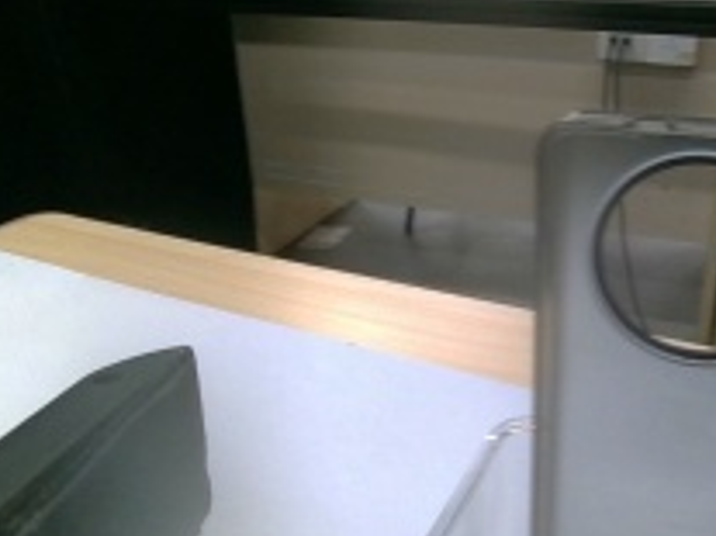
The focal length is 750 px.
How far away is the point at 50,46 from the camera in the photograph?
1.161 meters

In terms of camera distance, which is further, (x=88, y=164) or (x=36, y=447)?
(x=88, y=164)

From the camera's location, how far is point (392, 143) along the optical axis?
5.250 ft

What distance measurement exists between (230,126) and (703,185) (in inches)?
33.48

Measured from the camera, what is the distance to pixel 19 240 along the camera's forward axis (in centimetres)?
63.7

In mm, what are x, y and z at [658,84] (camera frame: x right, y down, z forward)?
(526, -322, 1264)

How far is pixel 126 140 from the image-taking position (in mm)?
1337

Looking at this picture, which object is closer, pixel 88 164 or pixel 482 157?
pixel 88 164

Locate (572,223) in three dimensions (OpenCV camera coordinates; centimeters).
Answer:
(5.2, -1.1, 17.8)

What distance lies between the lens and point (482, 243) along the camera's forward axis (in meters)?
1.996

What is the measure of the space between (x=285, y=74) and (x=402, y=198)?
0.355 m

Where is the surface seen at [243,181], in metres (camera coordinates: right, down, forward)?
(-0.196, -0.154, 1.433)

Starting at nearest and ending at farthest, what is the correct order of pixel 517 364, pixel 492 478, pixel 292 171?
pixel 492 478 → pixel 517 364 → pixel 292 171

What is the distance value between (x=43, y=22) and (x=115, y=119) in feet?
0.650

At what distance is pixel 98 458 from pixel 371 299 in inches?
16.69

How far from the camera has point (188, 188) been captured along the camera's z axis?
1415 mm

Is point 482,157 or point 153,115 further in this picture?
point 482,157

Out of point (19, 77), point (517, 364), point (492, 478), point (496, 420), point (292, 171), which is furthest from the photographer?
point (292, 171)

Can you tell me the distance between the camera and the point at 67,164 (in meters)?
1.227

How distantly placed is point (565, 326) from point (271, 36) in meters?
1.540

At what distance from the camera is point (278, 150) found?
177.1 centimetres

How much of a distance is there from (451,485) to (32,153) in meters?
1.027

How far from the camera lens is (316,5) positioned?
1.126 m
